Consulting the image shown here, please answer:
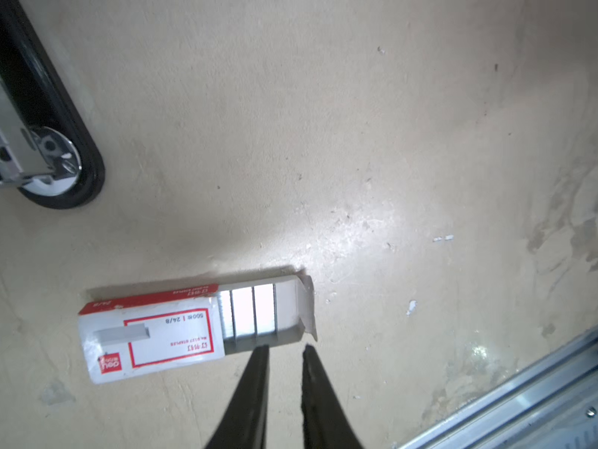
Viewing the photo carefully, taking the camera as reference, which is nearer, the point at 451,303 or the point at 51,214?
the point at 51,214

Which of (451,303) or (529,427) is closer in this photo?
(451,303)

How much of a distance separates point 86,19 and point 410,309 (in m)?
0.237

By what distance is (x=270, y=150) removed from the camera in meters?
0.135

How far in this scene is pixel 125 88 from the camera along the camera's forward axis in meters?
0.113

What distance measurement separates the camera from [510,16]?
5.94 inches

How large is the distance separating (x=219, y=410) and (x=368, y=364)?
0.348 feet

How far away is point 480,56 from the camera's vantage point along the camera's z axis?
0.500ft

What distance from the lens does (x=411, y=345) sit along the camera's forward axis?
0.626ft

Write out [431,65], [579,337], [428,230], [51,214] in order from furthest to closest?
1. [579,337]
2. [428,230]
3. [431,65]
4. [51,214]

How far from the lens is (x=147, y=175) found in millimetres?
124

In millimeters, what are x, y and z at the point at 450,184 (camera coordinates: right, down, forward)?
(98, -25, 168)

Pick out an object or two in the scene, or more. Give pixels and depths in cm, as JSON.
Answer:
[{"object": "staples", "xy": [254, 311], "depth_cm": 14.5}]

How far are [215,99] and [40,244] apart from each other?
0.368ft

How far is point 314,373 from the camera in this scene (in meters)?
0.082

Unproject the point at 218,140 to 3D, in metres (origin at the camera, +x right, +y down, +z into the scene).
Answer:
(-0.043, -0.041, 0.128)

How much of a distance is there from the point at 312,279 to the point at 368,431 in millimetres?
132

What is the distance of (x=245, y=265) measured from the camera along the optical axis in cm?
14.7
